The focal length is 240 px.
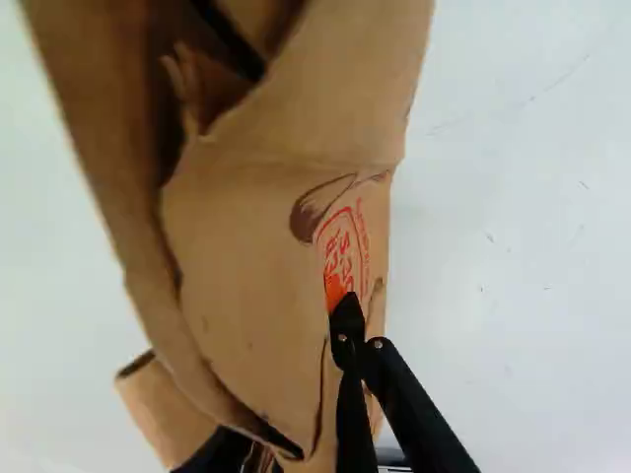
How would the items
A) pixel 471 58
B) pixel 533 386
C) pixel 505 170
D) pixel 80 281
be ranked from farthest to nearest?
1. pixel 533 386
2. pixel 80 281
3. pixel 505 170
4. pixel 471 58

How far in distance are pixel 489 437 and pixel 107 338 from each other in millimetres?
843

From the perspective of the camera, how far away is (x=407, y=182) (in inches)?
13.84

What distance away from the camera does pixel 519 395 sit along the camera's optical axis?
0.486 metres

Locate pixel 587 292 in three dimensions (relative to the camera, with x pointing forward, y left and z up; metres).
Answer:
(0.410, -0.473, -0.083)

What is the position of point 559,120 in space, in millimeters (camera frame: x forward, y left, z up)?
(323, -333, 178)

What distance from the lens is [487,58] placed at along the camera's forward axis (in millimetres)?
300

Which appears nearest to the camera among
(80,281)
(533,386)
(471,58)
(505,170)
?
(471,58)

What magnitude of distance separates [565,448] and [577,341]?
0.345 metres

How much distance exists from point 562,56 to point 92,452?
1222 millimetres

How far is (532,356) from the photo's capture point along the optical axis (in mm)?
455

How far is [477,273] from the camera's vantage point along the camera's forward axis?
400mm

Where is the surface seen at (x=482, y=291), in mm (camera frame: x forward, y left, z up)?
(411, -278, -80)

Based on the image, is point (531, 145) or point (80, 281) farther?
point (80, 281)

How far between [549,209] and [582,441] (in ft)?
2.071

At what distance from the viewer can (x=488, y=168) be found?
345 millimetres

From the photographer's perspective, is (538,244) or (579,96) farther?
(538,244)

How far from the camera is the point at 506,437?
52.6 cm

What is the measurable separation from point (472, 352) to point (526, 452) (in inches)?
14.58

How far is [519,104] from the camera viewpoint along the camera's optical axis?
0.317 metres

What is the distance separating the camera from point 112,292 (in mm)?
414

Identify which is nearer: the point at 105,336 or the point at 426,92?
the point at 426,92

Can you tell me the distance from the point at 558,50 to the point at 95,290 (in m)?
0.805
